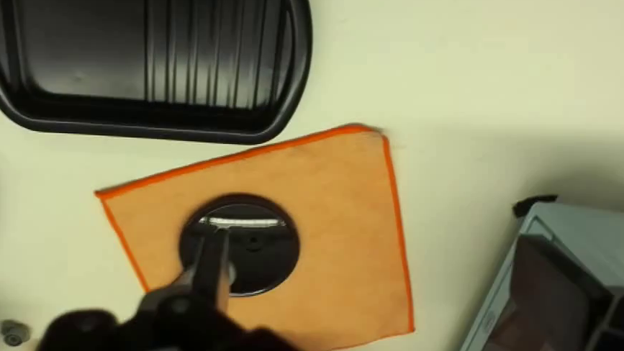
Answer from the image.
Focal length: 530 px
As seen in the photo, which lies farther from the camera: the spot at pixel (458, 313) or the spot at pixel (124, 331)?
spot at pixel (458, 313)
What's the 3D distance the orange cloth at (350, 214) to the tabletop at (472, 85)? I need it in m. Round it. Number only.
0.17
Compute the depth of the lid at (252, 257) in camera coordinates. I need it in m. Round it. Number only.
0.53
